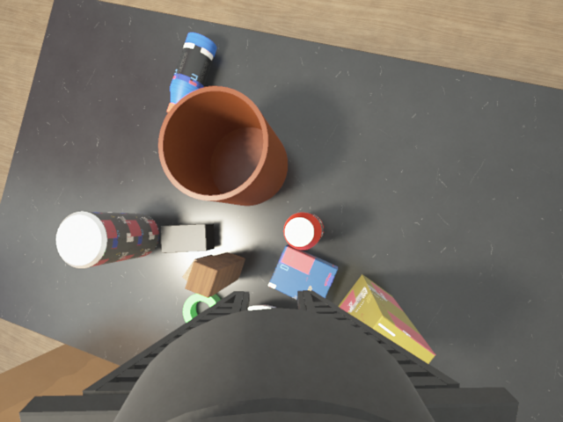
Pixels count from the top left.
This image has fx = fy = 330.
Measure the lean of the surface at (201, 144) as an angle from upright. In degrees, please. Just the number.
0

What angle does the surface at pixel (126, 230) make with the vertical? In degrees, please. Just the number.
0

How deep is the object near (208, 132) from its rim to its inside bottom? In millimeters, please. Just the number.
136

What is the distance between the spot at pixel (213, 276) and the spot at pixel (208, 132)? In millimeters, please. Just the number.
192

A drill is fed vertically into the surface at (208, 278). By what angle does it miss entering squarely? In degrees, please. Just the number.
0

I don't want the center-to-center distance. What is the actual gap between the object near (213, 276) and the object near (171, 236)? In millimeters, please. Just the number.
18

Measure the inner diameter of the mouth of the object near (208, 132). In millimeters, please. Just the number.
109

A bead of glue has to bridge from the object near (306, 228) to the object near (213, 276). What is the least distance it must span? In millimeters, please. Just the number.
77

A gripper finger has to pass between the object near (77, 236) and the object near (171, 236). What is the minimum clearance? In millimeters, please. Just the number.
19

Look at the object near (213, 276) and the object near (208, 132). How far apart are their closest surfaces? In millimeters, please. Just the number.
69

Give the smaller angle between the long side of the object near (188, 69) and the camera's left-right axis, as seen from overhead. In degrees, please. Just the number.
70

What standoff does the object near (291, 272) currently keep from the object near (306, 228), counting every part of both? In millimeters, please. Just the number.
9

